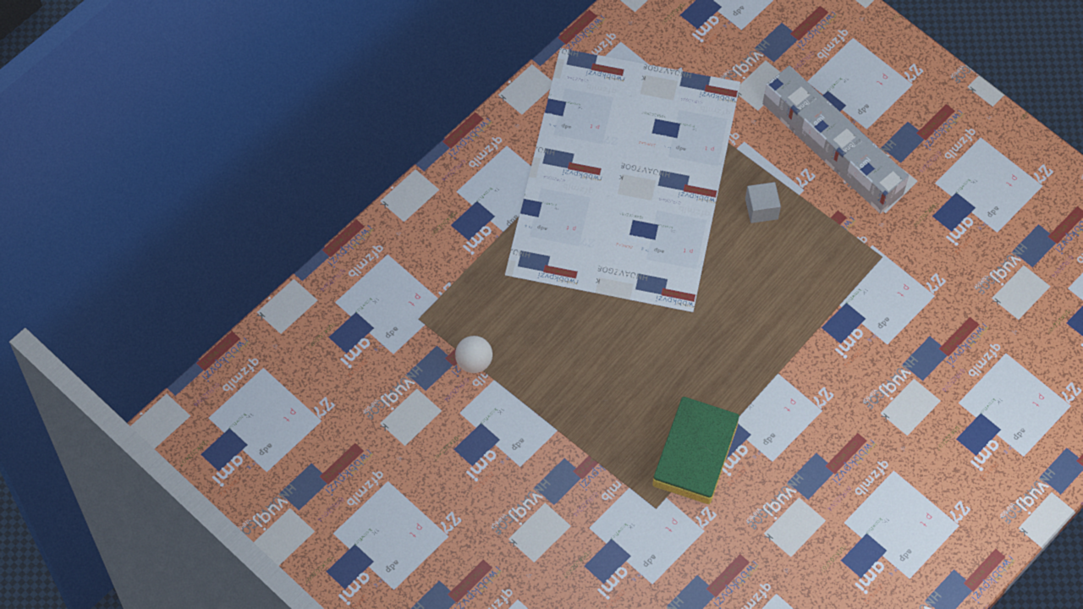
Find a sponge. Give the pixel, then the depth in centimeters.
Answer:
[695, 450], 264.2 centimeters

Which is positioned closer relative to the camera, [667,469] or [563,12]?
[667,469]

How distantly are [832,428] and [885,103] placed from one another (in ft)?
1.340

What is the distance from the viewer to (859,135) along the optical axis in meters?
2.787

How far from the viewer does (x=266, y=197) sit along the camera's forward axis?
3.044m

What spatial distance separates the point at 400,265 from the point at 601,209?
232mm

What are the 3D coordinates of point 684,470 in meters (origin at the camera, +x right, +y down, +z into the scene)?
(0.150, 0.174, 2.632)

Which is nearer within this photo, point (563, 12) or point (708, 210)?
point (708, 210)

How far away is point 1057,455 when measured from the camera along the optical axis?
267.4cm

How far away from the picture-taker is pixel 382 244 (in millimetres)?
2772

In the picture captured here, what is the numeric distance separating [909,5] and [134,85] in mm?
1690

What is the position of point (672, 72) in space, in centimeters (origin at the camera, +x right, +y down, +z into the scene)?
(14.9, -26.5, 287.0)

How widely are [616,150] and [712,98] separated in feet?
0.427

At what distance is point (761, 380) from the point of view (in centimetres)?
270.6

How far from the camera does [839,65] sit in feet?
9.444

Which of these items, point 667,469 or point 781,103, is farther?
point 781,103

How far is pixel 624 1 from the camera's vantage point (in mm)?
2912

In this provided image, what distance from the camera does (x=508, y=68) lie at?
132.61 inches

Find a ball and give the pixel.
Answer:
(474, 354)
